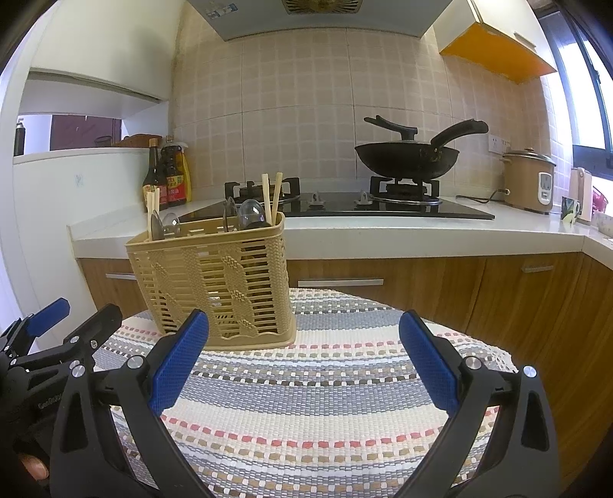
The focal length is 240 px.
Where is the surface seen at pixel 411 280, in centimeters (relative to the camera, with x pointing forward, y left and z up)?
(38.5, -18.8, -5.5)

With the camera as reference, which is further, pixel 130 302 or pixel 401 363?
pixel 130 302

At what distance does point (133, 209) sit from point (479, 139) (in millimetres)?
1453

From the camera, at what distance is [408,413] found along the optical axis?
159mm

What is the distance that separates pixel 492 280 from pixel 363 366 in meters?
0.371

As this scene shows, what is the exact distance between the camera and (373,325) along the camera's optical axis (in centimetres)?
28.6

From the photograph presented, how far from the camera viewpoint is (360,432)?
0.150 meters

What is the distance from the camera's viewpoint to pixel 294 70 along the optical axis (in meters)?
0.752

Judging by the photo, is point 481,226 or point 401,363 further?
point 481,226

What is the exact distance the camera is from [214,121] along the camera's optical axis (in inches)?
32.94

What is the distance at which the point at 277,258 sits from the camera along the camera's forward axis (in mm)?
227

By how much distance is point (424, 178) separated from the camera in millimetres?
552

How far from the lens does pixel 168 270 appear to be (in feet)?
0.718

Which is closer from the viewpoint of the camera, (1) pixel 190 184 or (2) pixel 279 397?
(2) pixel 279 397

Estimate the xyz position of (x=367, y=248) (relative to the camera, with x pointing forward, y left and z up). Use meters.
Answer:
(0.353, -0.094, 0.001)

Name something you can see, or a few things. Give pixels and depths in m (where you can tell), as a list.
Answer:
- rice cooker [528, 180]
- basket [215, 283]: 0.227 m
- black wok [407, 155]: 0.496 m

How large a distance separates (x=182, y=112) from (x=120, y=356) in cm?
101.5

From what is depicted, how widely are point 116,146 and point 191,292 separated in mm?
901
